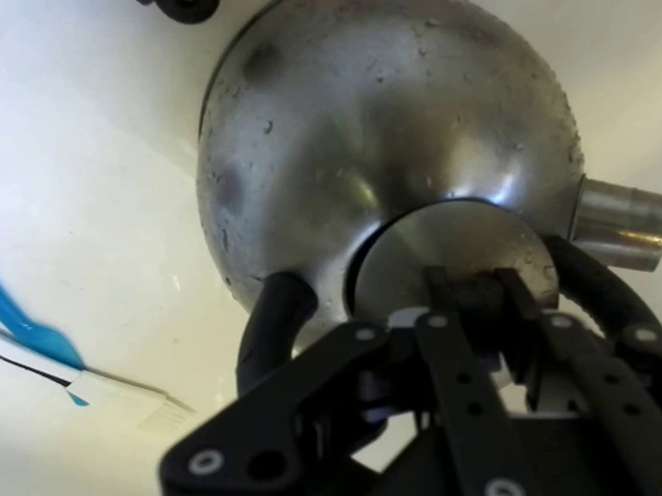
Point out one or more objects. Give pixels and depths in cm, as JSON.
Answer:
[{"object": "round steel kettle", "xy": [372, 124], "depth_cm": 15.6}, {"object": "lid", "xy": [448, 237], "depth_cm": 15.0}]

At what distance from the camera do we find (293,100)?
16.3 centimetres

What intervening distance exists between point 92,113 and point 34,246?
0.301ft

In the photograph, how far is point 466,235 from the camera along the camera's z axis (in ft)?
0.49

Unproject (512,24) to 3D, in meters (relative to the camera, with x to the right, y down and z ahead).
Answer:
(0.099, -0.122, 0.269)

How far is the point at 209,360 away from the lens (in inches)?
14.91

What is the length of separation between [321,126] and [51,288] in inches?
9.49

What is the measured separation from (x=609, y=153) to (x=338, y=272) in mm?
256

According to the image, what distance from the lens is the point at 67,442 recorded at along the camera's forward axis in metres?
0.40

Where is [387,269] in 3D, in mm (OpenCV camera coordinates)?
(17, 7, 152)

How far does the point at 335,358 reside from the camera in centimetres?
11.1

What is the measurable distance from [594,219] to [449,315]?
95 mm

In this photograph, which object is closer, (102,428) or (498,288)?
(498,288)

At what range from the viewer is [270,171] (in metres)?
0.17

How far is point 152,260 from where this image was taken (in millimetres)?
322

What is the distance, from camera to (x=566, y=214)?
0.18 meters

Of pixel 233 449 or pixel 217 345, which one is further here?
pixel 217 345
